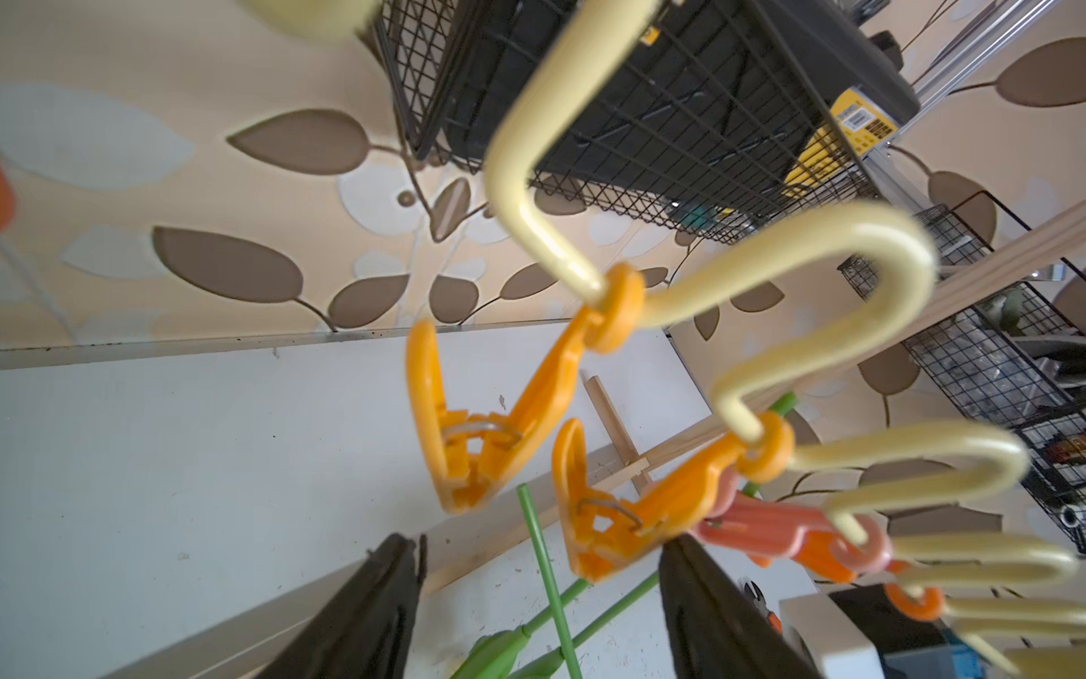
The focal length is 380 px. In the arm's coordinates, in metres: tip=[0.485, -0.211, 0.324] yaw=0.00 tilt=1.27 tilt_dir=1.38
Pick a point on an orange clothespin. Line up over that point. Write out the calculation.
Orange clothespin: pixel (469, 477)
Spot straight below the gripper: (340, 662)
Error right in the picture ~ -0.026 m (measured parallel to the ground, though from here the point appears right of the landing spot)
Error up in the picture ~ 0.008 m
Picture right, in the arm's axes = (cos(yaw), sin(yaw)) = (cos(0.00), sin(0.00)) = (1.000, 0.000)
Picture up, in the arm's axes = (-sin(yaw), cos(yaw)) = (0.000, 1.000)
Move = error right * picture right + error up * picture up = -0.026 * (1.000, 0.000) + 0.008 * (0.000, 1.000) = (-0.026, 0.008) m
Target = tip + move = (0.485, -0.211) + (-0.026, 0.008) = (0.459, -0.203) m
Length of the move = sqrt((-0.026)**2 + 0.008**2) = 0.027 m
Lined up before moving (within 0.02 m)? 0.027 >= 0.02, so no
